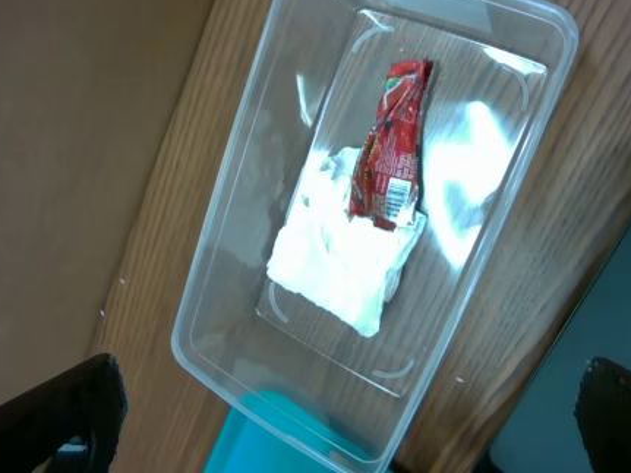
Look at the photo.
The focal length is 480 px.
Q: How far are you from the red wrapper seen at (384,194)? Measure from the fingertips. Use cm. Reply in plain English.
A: 26.6 centimeters from the fingertips.
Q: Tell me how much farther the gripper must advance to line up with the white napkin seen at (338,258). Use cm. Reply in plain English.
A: Still 26.5 centimeters.
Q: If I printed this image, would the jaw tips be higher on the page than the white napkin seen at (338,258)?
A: No.
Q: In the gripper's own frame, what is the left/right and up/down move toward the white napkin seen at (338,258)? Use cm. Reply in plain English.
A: Move 1.0 centimeters to the left and 12.8 centimeters down.
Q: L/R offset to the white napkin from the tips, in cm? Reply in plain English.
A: It comes to 1.0 centimeters to the left.
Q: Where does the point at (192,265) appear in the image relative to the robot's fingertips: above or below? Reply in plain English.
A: In the image, the point at (192,265) is above the robot's fingertips.
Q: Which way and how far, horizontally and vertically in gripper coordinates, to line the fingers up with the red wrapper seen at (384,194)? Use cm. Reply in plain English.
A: To line the gripper up with the red wrapper seen at (384,194) in its own frame, it should move 2.5 centimeters to the right and 6.7 centimeters down.
